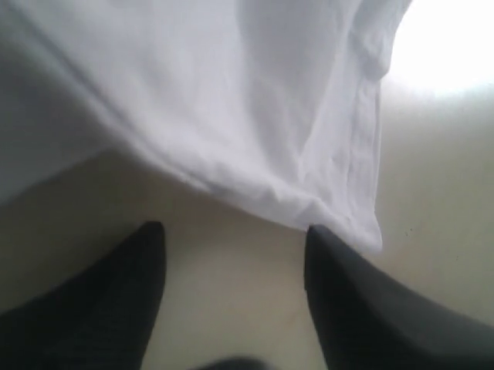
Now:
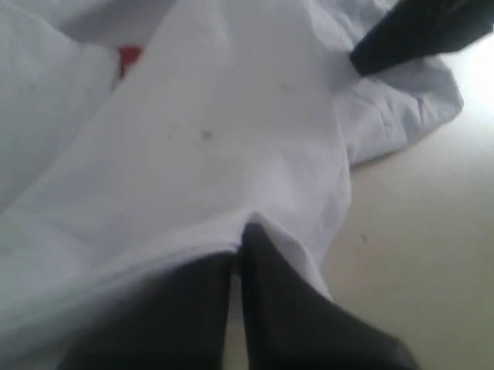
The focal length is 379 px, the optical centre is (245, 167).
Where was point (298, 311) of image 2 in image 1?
on the gripper
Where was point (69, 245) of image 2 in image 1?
out of view
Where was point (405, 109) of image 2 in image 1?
out of view
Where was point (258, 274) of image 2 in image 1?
on the gripper
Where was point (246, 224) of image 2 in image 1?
moved
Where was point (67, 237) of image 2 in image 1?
out of view
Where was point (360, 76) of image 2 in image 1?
out of view
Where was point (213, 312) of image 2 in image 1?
on the gripper
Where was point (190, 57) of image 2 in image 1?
out of view
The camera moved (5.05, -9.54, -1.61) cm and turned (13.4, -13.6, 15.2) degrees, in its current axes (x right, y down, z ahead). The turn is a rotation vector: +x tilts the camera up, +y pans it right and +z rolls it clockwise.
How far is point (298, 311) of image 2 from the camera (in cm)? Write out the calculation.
In image 1: it moves with the camera, so can't triangulate
Depth ≈ 6.6 cm
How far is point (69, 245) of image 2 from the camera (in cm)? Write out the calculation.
In image 1: out of view, so can't triangulate
Depth ≈ 16.2 cm
